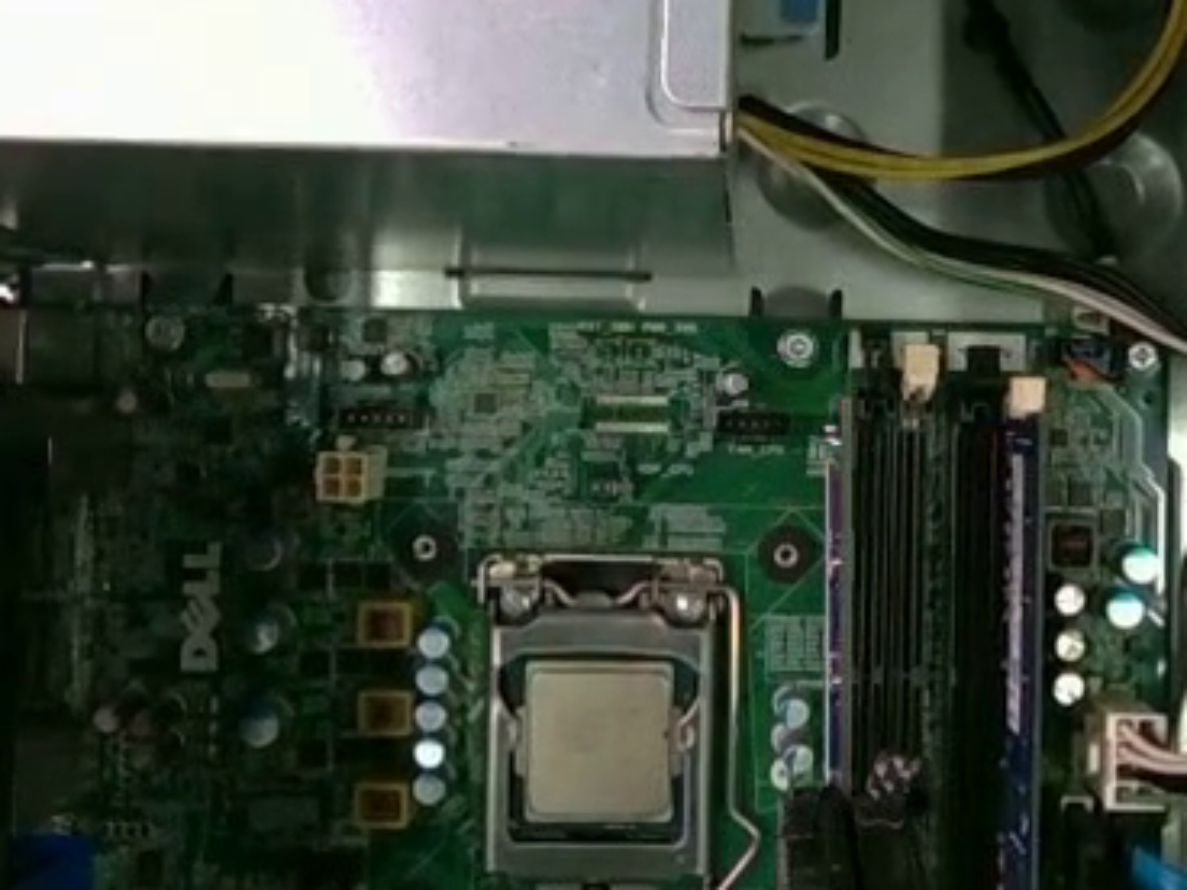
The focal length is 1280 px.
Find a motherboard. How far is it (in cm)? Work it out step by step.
Location: (456, 630)
Endpoints: (37, 703), (1169, 679)
Span in the image = sqrt((1169 - 37)^2 + (703 - 679)^2) = 1132 px
Physical span ≈ 23.5 cm
Depth = focal length * physical span / span in the image = 1280 * 23.5 / 1132 = 26.6 cm
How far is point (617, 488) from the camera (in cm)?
26.7
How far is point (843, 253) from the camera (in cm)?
27.9
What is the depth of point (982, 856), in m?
0.259
